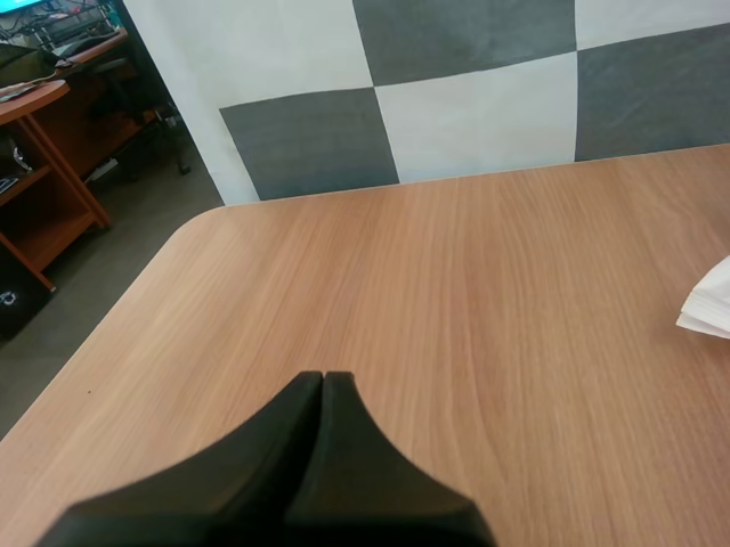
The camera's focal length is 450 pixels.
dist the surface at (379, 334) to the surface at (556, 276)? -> approximately 11.8 cm
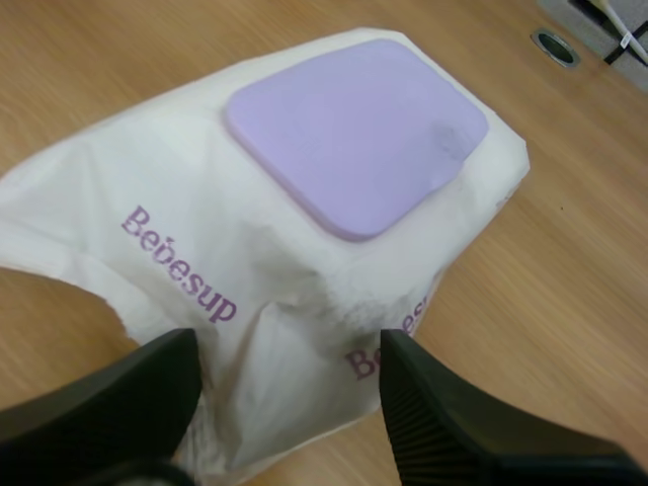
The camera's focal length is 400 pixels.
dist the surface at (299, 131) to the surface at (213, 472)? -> approximately 10.6 cm
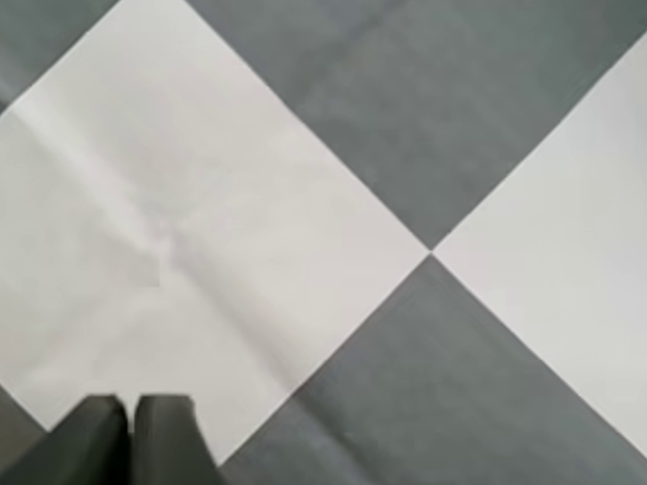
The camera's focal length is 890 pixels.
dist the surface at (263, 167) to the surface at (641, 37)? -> approximately 16.2 cm
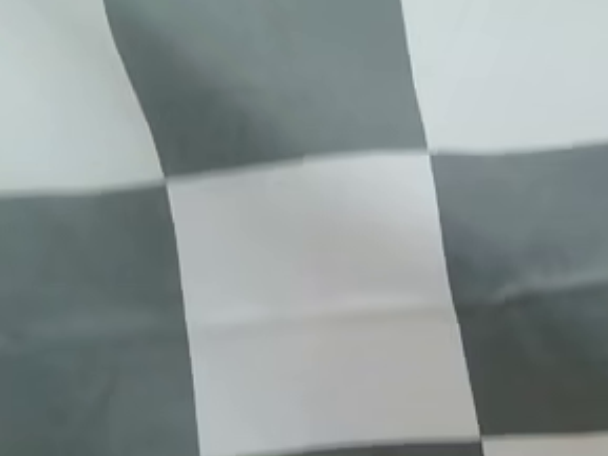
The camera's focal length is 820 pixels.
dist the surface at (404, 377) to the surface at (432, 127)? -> approximately 13.2 cm
